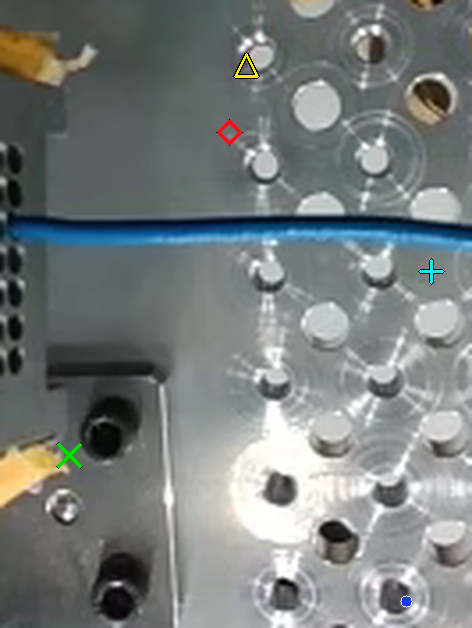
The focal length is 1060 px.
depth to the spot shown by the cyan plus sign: 193 millimetres
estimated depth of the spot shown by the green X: 200 millimetres
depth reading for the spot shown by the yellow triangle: 190 millimetres
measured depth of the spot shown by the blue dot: 203 millimetres
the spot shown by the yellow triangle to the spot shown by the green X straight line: 79 millimetres
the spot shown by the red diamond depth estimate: 192 millimetres
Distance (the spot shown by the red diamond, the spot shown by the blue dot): 92 millimetres
